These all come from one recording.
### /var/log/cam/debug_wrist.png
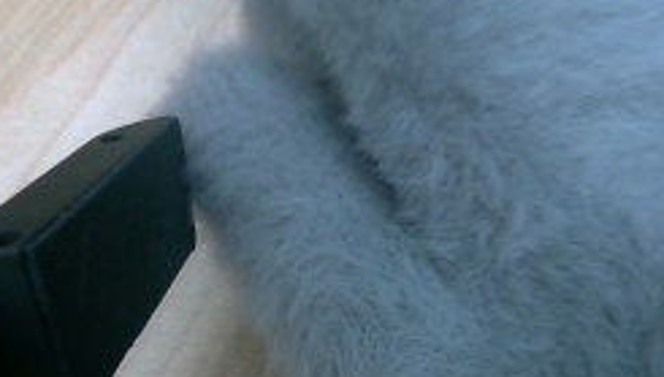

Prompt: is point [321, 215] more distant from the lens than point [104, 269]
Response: Yes.

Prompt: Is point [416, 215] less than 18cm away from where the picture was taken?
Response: Yes.

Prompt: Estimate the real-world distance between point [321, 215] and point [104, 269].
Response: 3.3cm.

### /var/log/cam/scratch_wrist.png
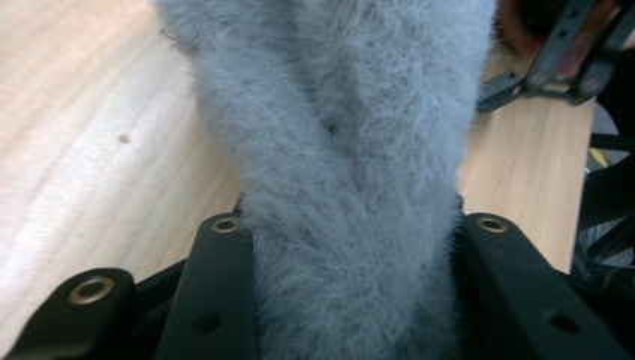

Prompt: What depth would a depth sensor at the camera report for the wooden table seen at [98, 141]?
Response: 13.2cm.

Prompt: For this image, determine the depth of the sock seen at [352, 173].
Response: 7.3cm.

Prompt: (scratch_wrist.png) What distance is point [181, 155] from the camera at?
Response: 14.1cm.

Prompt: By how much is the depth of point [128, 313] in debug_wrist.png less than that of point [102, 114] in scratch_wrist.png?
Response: 5.5cm.

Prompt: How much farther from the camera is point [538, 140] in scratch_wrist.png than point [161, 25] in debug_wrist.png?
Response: 7.8cm.

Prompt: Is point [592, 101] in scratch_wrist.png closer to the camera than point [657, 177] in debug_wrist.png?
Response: No.

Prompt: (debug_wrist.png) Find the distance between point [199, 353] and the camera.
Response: 12.2cm.

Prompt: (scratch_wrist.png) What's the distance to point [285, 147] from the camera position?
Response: 7.5cm.

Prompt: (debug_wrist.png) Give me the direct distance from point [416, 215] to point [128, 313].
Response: 4.3cm.

